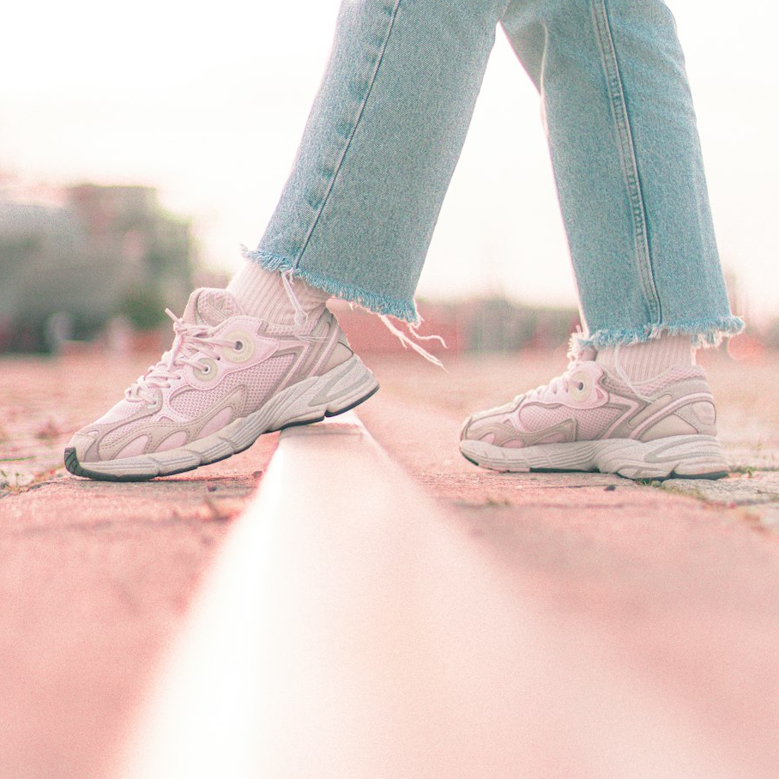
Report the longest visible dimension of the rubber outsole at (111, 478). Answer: 0.28 m
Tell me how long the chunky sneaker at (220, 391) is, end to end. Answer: 0.27 m
